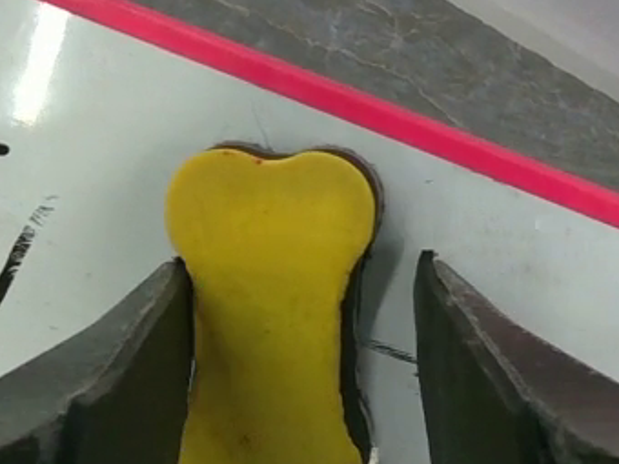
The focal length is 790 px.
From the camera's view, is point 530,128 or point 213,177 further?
point 530,128

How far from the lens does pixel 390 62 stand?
432 mm

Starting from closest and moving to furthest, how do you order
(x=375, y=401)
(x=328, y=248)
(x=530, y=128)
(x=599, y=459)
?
(x=599, y=459) → (x=328, y=248) → (x=375, y=401) → (x=530, y=128)

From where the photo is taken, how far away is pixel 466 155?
15.5cm

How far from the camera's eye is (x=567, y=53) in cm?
44.7

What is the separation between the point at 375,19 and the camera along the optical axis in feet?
1.454

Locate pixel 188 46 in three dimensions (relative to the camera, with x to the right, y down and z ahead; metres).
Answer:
(-0.023, -0.036, 0.151)

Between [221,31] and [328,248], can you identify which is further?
[221,31]

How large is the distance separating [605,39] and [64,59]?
371 millimetres

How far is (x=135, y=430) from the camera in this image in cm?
9.9

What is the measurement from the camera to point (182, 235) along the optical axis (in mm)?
138

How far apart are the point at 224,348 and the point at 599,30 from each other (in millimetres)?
378

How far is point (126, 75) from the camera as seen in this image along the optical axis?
0.505 ft

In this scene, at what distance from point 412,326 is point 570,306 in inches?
1.27

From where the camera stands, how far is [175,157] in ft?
0.516

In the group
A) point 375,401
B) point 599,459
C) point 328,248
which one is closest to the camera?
point 599,459

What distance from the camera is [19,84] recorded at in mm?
156

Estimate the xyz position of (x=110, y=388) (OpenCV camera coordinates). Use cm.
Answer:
(-2.2, 1.7, 8.8)

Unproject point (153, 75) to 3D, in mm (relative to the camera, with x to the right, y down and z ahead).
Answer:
(-31, -31, 153)

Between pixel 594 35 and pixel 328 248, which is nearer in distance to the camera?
pixel 328 248

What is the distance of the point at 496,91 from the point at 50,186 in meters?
0.317

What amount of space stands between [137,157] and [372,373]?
0.213ft
